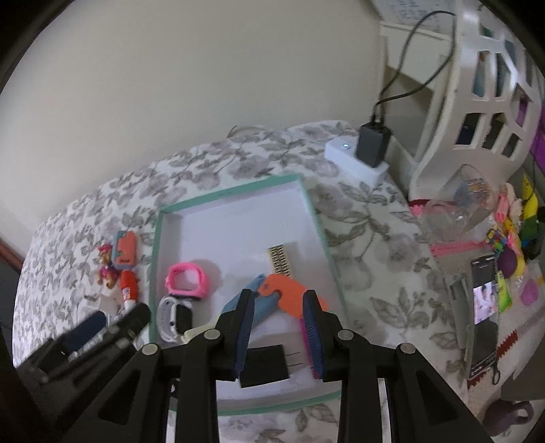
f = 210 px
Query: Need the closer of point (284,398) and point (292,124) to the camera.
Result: Point (284,398).
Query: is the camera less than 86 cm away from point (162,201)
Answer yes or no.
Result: Yes.
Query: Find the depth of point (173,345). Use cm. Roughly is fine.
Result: 22 cm.
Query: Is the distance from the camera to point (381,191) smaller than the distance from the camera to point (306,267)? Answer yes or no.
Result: No.
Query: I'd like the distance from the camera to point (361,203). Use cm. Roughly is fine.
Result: 30 cm.
